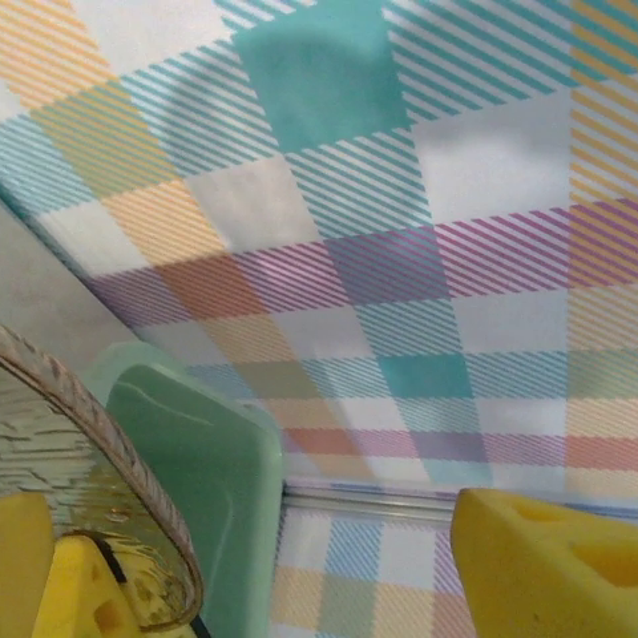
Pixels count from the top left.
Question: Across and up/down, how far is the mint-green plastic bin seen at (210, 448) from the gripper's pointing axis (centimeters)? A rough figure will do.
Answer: left 3cm and down 25cm

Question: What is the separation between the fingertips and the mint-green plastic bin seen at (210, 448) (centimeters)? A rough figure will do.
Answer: 40cm

